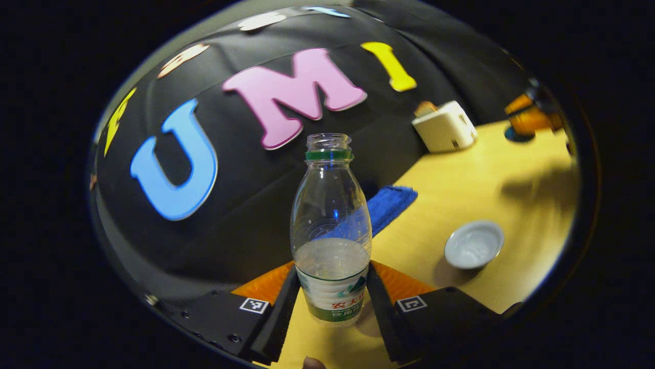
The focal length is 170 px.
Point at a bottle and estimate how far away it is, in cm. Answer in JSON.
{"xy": [330, 219], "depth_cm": 9.5}
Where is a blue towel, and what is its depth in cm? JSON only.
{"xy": [394, 198], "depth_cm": 43.1}
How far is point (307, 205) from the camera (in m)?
0.10
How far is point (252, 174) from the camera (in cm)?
39.0
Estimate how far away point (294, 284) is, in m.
0.10
